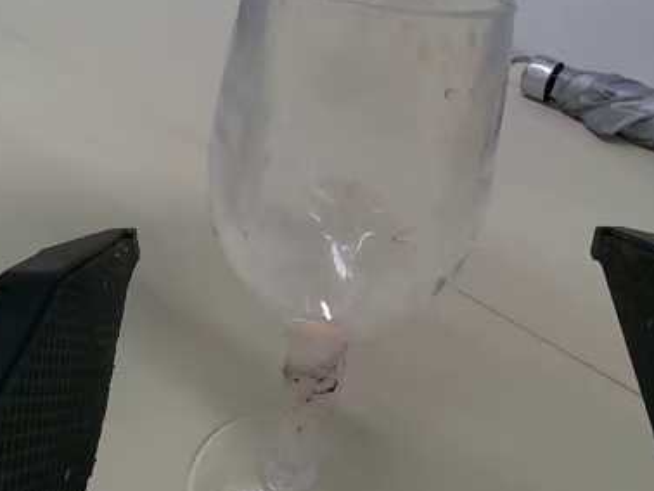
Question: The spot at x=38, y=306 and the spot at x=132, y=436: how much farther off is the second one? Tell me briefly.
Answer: Roughly 7.0 inches farther from the camera.

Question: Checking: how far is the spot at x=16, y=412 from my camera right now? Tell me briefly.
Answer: 2.5 inches or so.

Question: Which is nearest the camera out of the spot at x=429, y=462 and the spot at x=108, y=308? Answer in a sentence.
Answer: The nearer one is the spot at x=108, y=308.

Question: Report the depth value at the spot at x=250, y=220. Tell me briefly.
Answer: Approximately 6.3 inches.

